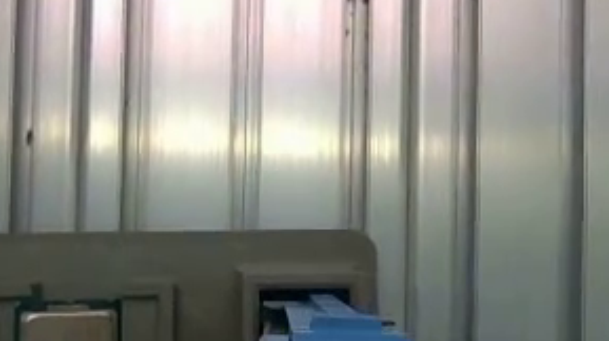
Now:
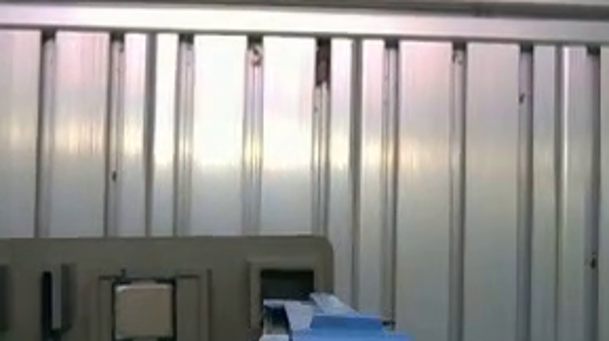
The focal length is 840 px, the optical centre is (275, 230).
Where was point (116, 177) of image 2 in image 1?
[31, 143]
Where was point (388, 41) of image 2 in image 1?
out of view
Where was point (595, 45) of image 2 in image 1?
out of view
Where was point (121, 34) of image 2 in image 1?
out of view
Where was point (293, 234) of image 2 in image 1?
[313, 229]
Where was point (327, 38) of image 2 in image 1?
out of view
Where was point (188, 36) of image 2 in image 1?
out of view
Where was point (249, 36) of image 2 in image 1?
out of view
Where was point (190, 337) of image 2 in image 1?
out of view
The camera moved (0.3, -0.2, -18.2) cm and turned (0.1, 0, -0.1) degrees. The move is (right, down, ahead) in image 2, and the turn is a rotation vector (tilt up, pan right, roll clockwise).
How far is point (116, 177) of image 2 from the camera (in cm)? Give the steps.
Match in image 1: (31, 143)
Lens distortion: small
With the camera's turn undone = (31, 143) rotated by (-0.1, 0, 0.1) degrees = (31, 144)
Parallax in x = 31 - 116 = -85 px
Pixels from centre = 31 - 275 = -244 px
Depth = (focal length * move right - pixels from centre * move ahead) / parallax = (840 * 0.3 - (-244) * (-18.2)) / (-85) = (252 - 4440.8) / (-85) = -4188.8 / (-85) = 49.3 cm
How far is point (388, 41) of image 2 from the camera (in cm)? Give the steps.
Match in image 1: out of view, so can't triangulate
Estimated depth: about 49.3 cm
